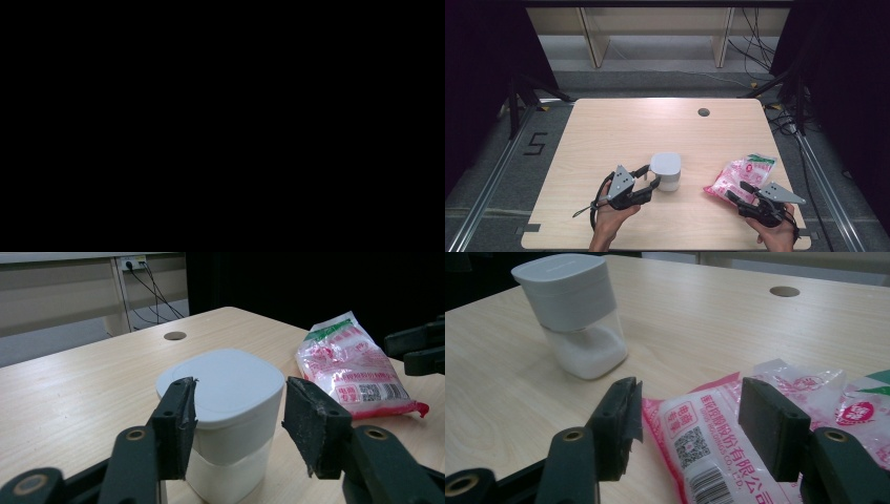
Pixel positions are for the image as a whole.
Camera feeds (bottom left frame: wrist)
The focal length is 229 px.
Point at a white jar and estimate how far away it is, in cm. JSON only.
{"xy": [220, 409], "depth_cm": 13.8}
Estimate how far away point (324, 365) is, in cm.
31.6
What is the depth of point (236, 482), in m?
0.181
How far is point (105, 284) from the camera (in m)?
1.418
